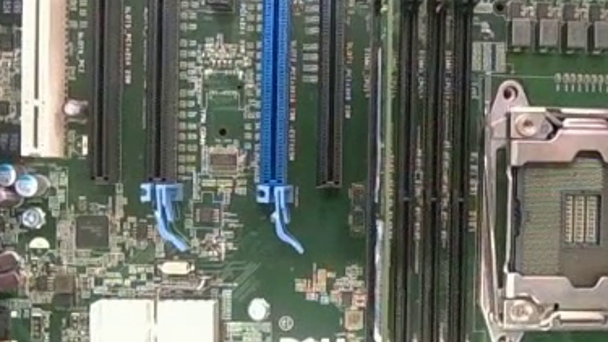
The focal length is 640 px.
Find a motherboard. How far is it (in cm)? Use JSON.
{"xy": [423, 98], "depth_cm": 23.9}
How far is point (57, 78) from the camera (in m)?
0.226
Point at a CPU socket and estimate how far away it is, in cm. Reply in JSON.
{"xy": [582, 252], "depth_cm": 24.2}
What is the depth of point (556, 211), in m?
0.241
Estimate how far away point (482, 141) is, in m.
0.241
